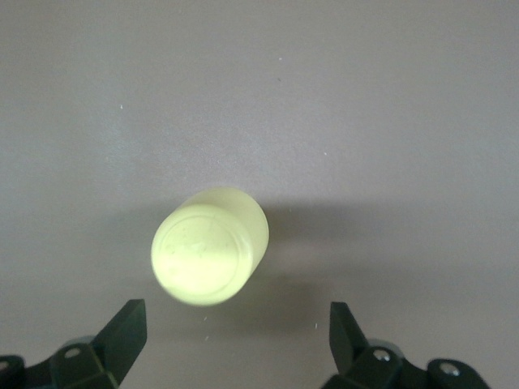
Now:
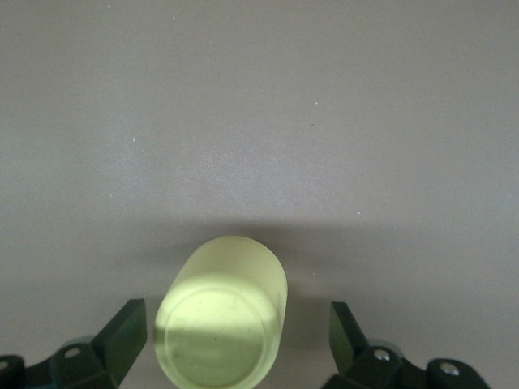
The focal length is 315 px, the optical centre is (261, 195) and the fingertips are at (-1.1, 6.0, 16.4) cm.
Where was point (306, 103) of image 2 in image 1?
[271, 60]
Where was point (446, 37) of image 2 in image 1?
out of view
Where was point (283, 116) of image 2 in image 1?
[251, 74]
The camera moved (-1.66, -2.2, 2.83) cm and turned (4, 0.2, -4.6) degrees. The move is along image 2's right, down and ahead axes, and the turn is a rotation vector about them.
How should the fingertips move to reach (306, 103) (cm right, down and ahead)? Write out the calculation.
Match in image 1: (271, 60)
Lens distortion: small
Without the rotation = (271, 60) rotated by (-4, -0.2, 4.6) degrees = (279, 86)
Parallax in x = 279 - 306 = -27 px
Pixels from centre = 279 - 261 = 18 px
Depth = (focal length * move right - pixels from centre * move ahead) / parallax = (315 * (-1.66) - 18 * 2.83) / (-27) = (-522.9 - 50.94) / (-27) = -573.84 / (-27) = 21.3 cm
Right of the camera = (x - centre x) * depth / focal length = (306 - 261) * 21.3 / 315 = 3.0 cm
Down from the camera = (y - centre y) * depth / focal length = (103 - 195) * 21.3 / 315 = -6.2 cm
From the fingertips = (right, down, depth) - fingertips = (3.0, -6.2, 21.3) - (-1.1, 6.0, 16.4) = (4.1, -12.2, 4.9) cm
Between the fingers? no
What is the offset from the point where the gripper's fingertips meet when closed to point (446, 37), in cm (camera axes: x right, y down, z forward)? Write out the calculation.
Match in image 1: out of view, so can't triangulate
Estimated depth ≈ 22.3 cm
Right of the camera ≈ 13.3 cm
Down from the camera ≈ -11.4 cm
From the fingertips = (right, down, depth) - fingertips = (13.3, -11.4, 22.3) - (-1.1, 6.0, 16.4) = (14.4, -17.4, 5.9) cm
Between the fingers? no
